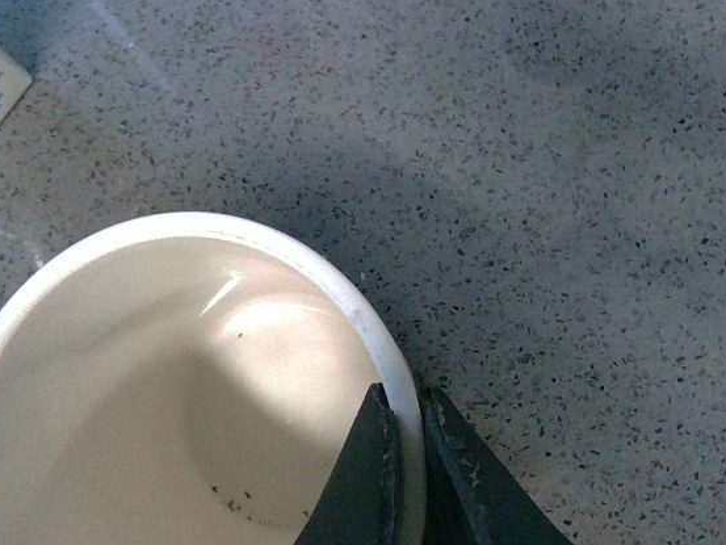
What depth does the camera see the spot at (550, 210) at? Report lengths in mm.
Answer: Estimated at 191 millimeters.
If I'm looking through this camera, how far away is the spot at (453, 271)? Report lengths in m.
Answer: The spot at (453, 271) sits about 0.188 meters away.
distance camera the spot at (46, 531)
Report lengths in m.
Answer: The depth is 0.105 meters.
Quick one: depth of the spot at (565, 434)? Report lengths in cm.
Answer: Depth: 17.5 centimeters.
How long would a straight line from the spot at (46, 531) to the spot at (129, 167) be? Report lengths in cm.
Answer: Somewhere around 14.4 centimeters.
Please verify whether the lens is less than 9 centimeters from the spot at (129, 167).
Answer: no
